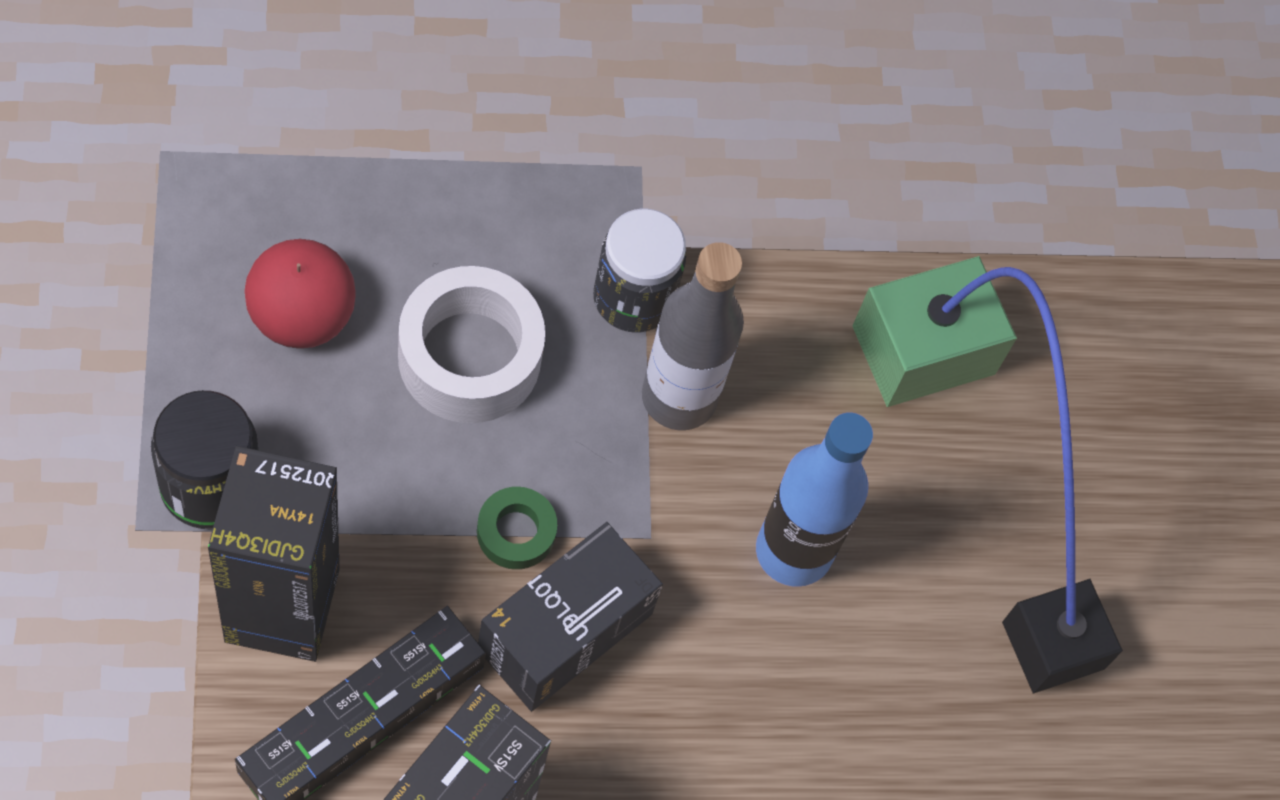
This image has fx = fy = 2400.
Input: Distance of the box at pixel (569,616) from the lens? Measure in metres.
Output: Approximately 1.71 m
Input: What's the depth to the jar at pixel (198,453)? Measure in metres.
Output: Approximately 1.70 m
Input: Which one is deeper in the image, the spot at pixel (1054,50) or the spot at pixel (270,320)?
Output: The spot at pixel (1054,50)
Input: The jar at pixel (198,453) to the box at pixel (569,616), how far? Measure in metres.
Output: Approximately 0.29 m
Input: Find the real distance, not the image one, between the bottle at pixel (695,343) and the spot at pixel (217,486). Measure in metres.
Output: Approximately 0.36 m
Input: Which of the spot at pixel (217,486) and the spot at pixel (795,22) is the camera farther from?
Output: The spot at pixel (795,22)
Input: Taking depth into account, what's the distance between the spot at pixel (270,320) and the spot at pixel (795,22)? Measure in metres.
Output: Approximately 1.35 m
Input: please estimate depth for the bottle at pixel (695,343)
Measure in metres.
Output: Approximately 1.72 m
